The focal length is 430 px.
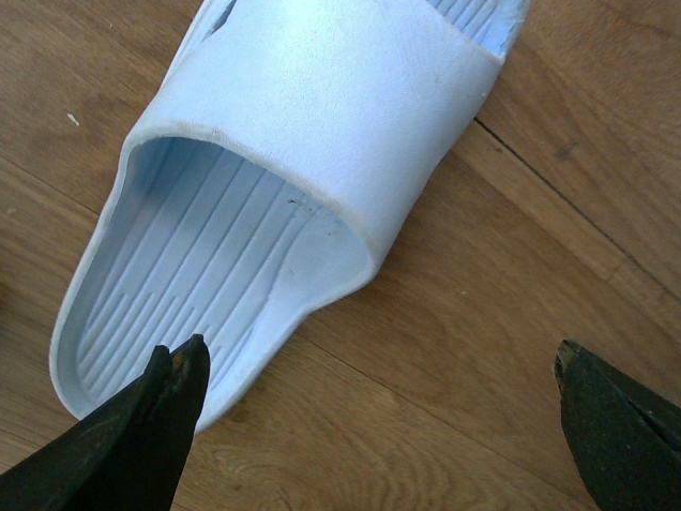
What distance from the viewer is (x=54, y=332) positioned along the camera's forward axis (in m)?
0.17

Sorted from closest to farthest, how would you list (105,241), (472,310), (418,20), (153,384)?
(153,384)
(418,20)
(105,241)
(472,310)

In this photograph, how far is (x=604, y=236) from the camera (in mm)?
206

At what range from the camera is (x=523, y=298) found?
0.691ft

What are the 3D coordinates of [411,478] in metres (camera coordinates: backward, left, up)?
(-0.232, -0.039, -0.123)

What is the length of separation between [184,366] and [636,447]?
8.4 centimetres

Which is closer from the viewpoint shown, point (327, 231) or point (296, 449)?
point (327, 231)

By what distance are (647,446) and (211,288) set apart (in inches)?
5.79

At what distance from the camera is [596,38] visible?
0.18 meters

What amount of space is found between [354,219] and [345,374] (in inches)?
4.59

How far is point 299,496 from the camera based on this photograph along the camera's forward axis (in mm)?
227

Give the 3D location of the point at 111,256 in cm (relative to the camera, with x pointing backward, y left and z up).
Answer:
(-16.4, 8.8, 0.0)

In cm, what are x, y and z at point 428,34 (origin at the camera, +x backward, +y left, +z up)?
(-12.3, -2.5, 6.3)

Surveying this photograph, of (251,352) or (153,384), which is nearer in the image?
(153,384)

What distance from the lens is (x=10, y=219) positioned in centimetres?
17.4

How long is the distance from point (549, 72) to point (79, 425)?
7.91 inches

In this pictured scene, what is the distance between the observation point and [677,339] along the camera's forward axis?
0.23 metres

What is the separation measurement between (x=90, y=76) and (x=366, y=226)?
0.419 feet

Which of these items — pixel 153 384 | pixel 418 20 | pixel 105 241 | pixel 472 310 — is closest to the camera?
pixel 153 384

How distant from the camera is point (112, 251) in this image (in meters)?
0.16

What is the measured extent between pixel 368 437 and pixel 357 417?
0.047 ft

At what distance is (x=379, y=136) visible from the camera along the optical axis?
0.398ft

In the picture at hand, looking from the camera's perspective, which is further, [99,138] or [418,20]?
[99,138]
